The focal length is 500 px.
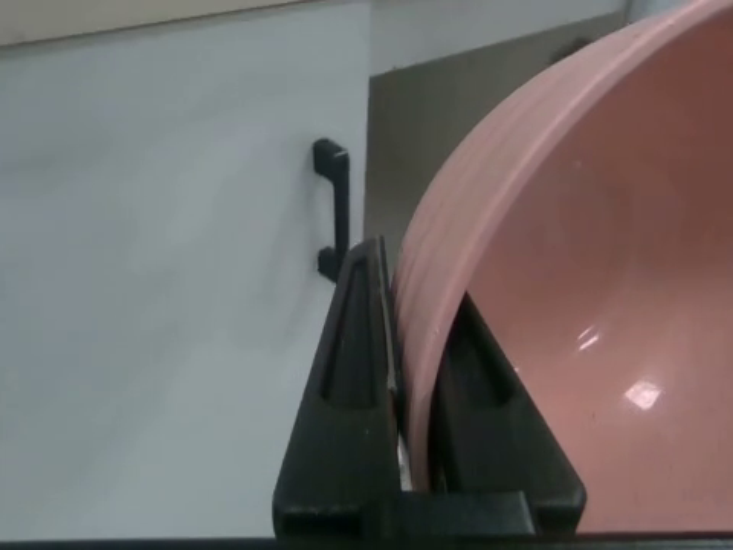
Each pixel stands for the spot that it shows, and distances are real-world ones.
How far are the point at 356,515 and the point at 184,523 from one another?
40.1cm

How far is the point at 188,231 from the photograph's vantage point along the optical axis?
9.98 inches

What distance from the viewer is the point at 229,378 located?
0.339 meters

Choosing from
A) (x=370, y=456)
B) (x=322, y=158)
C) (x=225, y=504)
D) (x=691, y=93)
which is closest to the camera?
(x=370, y=456)

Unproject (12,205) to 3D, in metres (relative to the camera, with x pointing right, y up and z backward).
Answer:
(-0.135, 0.027, -0.189)

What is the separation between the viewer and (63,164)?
0.194m

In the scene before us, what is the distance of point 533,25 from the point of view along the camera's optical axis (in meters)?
0.370

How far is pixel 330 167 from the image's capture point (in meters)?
0.280

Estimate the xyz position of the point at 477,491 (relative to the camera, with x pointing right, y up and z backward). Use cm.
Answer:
(1.3, -2.6, -6.1)

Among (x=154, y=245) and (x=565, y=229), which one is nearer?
(x=565, y=229)

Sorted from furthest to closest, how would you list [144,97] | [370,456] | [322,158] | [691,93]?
[322,158] → [144,97] → [691,93] → [370,456]

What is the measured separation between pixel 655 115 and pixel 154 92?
0.592 ft

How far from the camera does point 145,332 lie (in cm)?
26.8

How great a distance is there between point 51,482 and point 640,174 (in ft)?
1.058

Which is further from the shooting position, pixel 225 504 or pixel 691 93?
pixel 225 504

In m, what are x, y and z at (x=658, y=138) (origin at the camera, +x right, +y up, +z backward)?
(0.074, 0.035, -0.128)

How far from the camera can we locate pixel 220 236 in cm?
27.0

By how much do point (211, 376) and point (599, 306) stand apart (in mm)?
248

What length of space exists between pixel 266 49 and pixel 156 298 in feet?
0.445

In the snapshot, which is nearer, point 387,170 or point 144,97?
point 144,97

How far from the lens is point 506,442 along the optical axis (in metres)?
0.069

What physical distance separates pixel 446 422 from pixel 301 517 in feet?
0.080

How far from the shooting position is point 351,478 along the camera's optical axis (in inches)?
2.49
